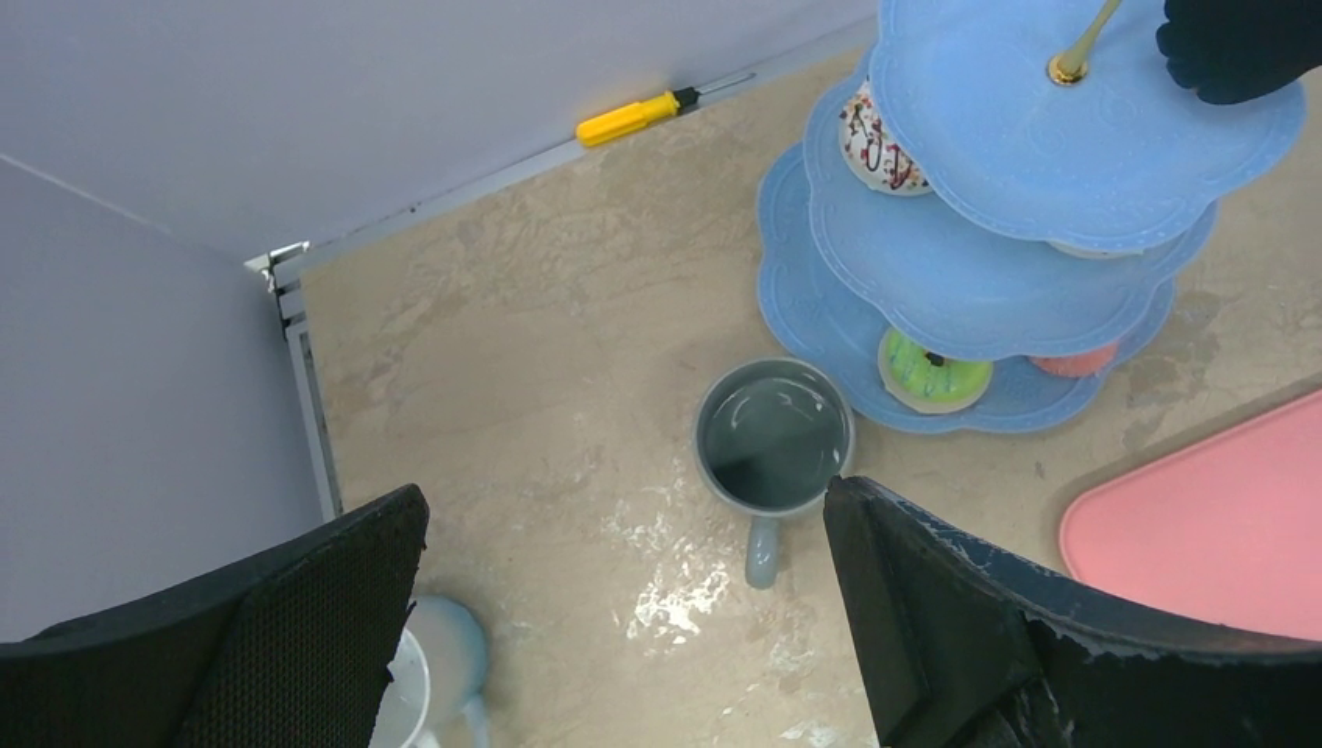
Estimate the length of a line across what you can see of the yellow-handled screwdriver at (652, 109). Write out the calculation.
True span ≈ 14.5 cm
Opposite edges: (576, 138), (750, 73)
Span in the image = √((750 − 576)² + (138 − 73)²) = 186 px
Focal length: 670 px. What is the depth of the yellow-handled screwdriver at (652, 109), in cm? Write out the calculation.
Depth = focal length × true span / span in the image = 670 × 14.5 / 186 = 52.2 cm
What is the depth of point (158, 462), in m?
0.427
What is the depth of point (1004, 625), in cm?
7.6
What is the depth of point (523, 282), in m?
0.512
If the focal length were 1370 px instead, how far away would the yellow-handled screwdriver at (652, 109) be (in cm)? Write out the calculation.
Depth = focal length × true span / span in the image = 1370 × 14.5 / 186 = 106.8 cm
